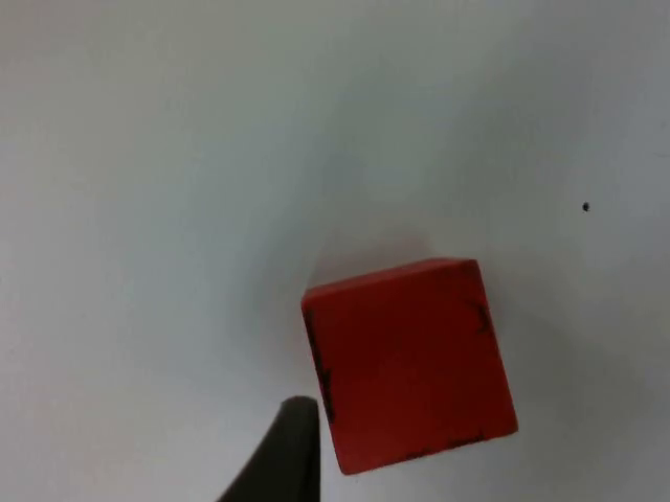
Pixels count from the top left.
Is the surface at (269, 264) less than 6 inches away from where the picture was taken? nope
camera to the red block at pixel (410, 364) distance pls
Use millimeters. 163
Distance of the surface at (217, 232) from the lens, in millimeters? 220
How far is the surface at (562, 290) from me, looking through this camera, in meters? 0.22
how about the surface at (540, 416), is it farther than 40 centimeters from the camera nope
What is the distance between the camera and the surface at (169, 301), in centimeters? 22
